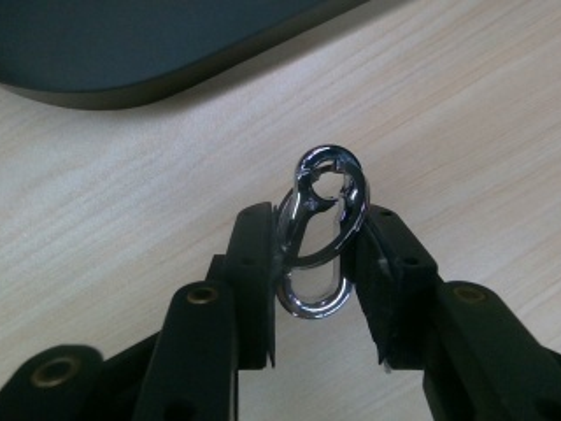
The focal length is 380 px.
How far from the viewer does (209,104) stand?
0.156 metres

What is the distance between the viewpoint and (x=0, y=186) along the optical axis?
146 millimetres

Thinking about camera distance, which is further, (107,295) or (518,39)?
(518,39)

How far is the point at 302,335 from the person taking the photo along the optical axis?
16.7 centimetres

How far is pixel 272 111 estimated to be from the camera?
6.30 inches

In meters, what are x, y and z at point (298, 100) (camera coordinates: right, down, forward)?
(0.008, -0.046, 0.161)

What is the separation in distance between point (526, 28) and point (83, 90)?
19.2 cm

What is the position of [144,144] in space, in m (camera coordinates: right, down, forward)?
(-0.055, -0.027, 0.153)

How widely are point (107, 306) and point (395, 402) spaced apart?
135 millimetres

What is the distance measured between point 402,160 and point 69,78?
5.60 inches

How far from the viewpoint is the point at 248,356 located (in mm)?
78

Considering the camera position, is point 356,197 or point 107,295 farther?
point 107,295

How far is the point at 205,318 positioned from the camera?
2.57 inches

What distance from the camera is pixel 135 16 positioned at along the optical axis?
15.0 cm

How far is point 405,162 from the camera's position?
0.170 metres

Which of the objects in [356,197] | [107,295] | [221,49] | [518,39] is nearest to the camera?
[356,197]

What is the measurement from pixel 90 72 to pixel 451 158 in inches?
6.21
